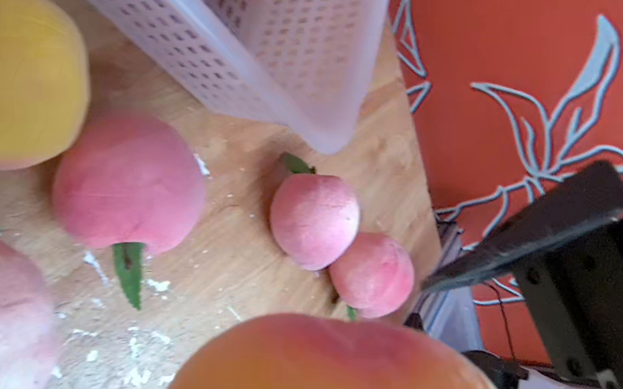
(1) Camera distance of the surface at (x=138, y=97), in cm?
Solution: 27.4 centimeters.
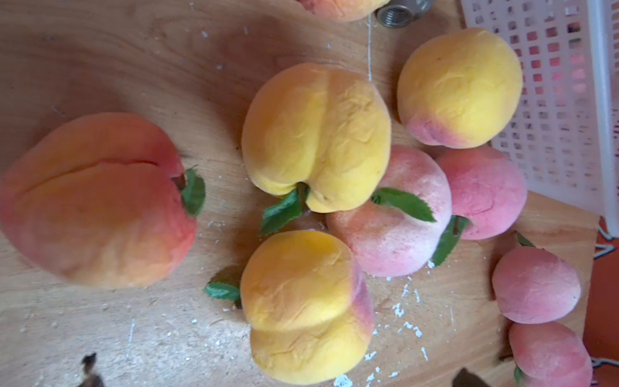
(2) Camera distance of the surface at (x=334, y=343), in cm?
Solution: 16.3 centimeters.
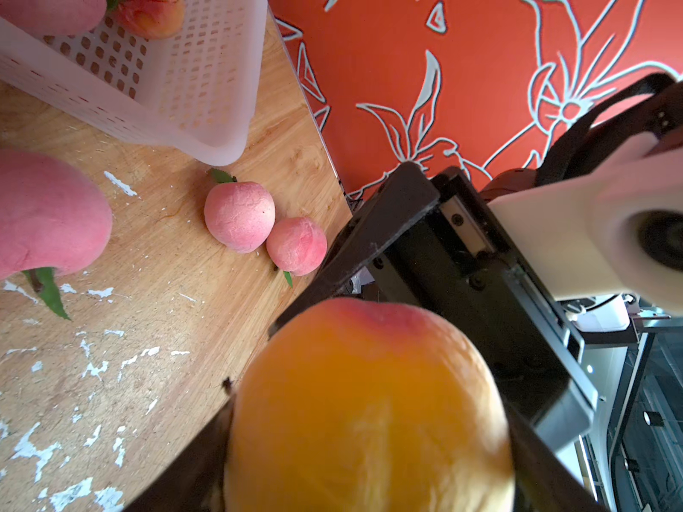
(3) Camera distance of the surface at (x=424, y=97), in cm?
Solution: 50.0 centimeters.
